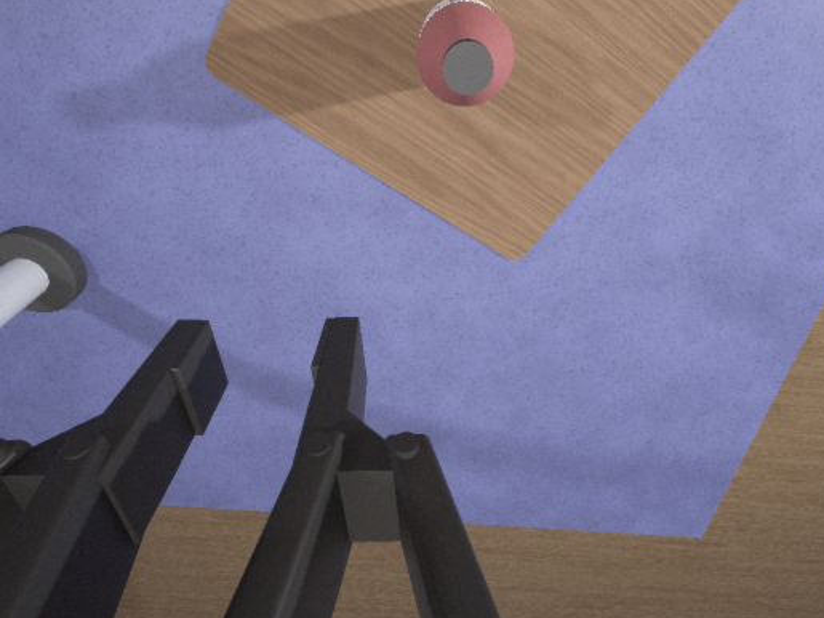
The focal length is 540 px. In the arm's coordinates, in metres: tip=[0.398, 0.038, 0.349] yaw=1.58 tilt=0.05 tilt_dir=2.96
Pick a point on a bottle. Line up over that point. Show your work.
Bottle: pixel (464, 55)
Where the gripper would land: (394, 77)
Offset right in the picture: about 0.054 m
Offset up in the picture: about 0.039 m
Picture right, in the arm's axes = (cos(yaw), sin(yaw)) = (cos(1.58), sin(1.58)) = (-0.009, 1.000)
Picture up, in the arm's axes = (-sin(yaw), cos(yaw)) = (-1.000, -0.009)
Move = offset right * picture right + offset up * picture up = 0.054 * (-0.009, 1.000) + 0.039 * (-1.000, -0.009) = (-0.039, 0.054) m
New position = tip + move = (0.398, 0.038) + (-0.039, 0.054) = (0.359, 0.092) m
Distance to move = sqrt((-0.039)^2 + 0.054^2) = 0.067 m
Lined up to begin with (within 0.02 m)? 0.067 >= 0.02, so no
